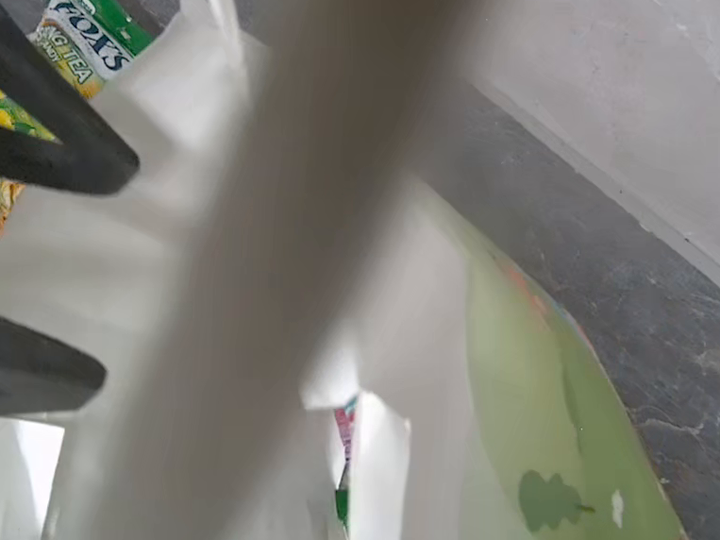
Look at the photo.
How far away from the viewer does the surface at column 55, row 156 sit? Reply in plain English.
From the lens, the surface at column 55, row 156 is about 6.1 inches away.
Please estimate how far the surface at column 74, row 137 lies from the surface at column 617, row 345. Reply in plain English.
The segment joining the surface at column 74, row 137 and the surface at column 617, row 345 has a length of 14.3 inches.
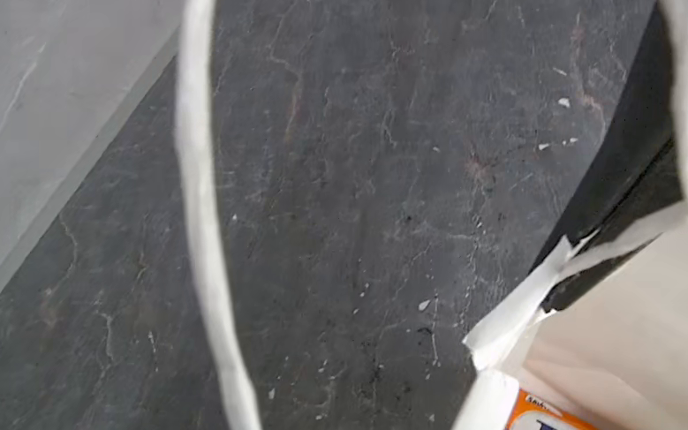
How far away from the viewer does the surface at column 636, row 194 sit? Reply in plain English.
From the lens, the surface at column 636, row 194 is about 4.4 inches away.
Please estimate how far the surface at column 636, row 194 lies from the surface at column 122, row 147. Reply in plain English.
The segment joining the surface at column 636, row 194 and the surface at column 122, row 147 has a length of 20.9 inches.
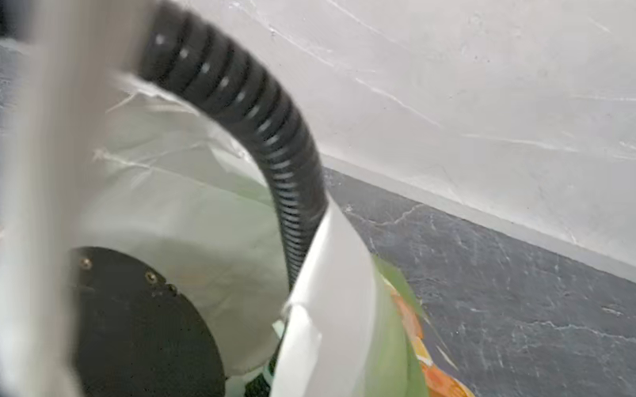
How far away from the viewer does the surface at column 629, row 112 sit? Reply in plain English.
From the lens, the surface at column 629, row 112 is about 17.8 inches away.
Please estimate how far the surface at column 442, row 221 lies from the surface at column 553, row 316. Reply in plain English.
The segment joining the surface at column 442, row 221 and the surface at column 553, row 316 has a length of 4.6 inches.
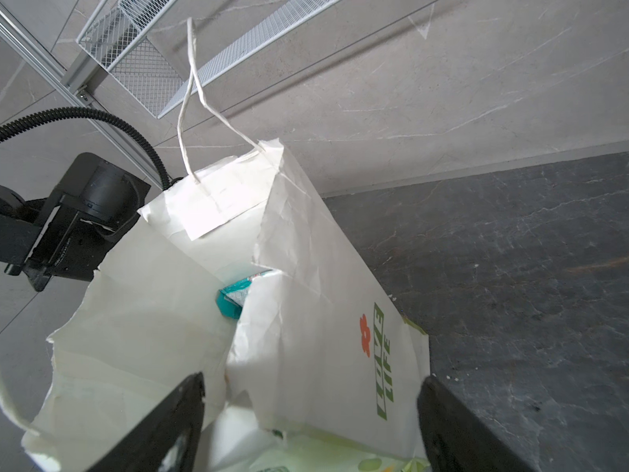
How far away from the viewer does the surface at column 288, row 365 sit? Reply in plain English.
From the lens, the surface at column 288, row 365 is about 4.2 inches away.
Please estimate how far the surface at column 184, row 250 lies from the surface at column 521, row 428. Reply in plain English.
The segment joining the surface at column 184, row 250 and the surface at column 521, row 428 has a length of 13.5 inches.
